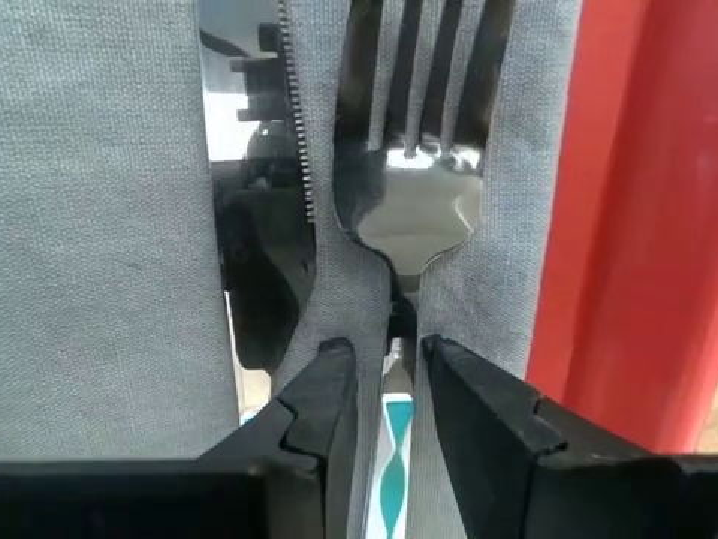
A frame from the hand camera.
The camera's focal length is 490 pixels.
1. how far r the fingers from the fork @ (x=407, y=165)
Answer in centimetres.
Around 4.2 cm.
